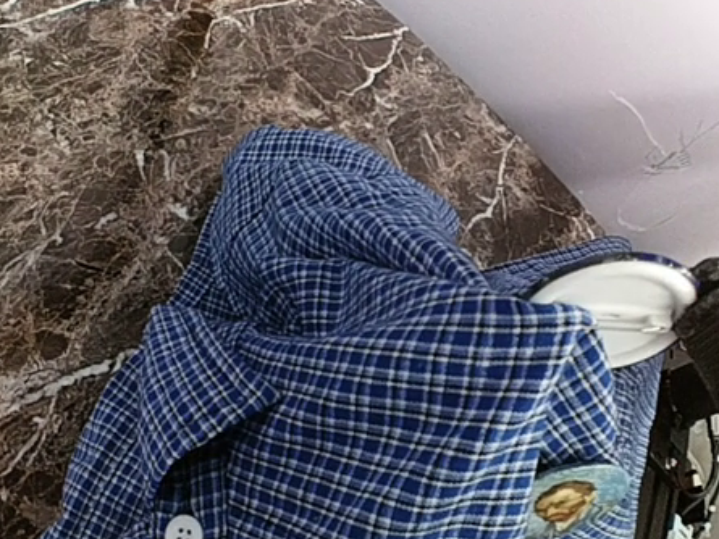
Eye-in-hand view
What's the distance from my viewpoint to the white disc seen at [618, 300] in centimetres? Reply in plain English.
It's about 10.6 cm away.

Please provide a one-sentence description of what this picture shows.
A blue and white plaid shirt lies bunched up on a dark brown marbled surface, with a white disc and a round item bearing a painted portrait near its right side.

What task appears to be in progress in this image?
A garment appears to be being handled or arranged on a surface.

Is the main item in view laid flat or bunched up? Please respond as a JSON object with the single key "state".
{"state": "bunched up"}

